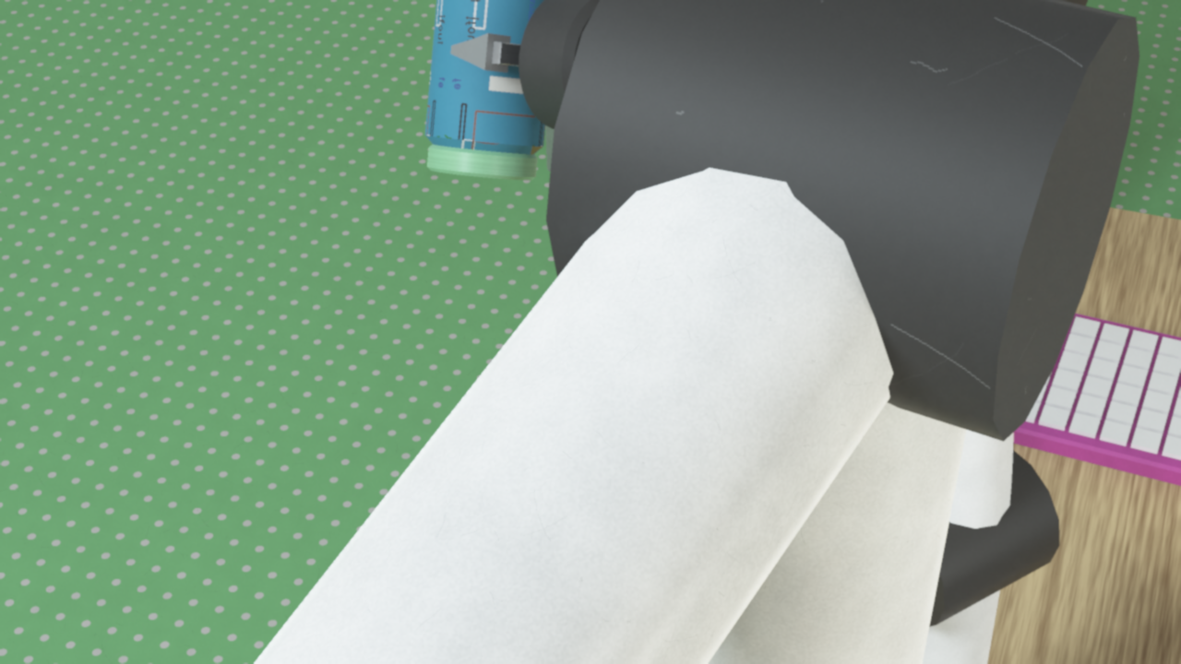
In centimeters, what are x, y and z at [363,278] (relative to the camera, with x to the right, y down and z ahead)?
(-28.7, -6.8, 240.0)

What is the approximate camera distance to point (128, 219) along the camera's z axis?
8.218 feet

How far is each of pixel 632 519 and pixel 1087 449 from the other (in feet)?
2.85

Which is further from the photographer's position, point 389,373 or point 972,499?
point 389,373

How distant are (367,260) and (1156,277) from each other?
129.6 cm

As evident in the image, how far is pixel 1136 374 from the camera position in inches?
48.01

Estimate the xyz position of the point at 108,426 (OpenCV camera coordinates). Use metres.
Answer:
(-0.555, 0.109, 2.192)

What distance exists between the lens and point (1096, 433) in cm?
118.1

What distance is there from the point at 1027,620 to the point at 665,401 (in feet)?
2.52

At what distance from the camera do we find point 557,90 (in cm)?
102.5

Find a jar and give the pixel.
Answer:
[479, 100]

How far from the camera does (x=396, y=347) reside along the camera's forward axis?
90.30 inches

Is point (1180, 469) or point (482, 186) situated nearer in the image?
point (1180, 469)

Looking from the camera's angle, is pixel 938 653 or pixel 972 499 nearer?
pixel 972 499

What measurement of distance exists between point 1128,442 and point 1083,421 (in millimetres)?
30

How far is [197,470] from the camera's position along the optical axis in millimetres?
2132

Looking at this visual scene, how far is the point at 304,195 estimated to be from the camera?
2.54 metres

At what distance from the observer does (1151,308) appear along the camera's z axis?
4.259 ft
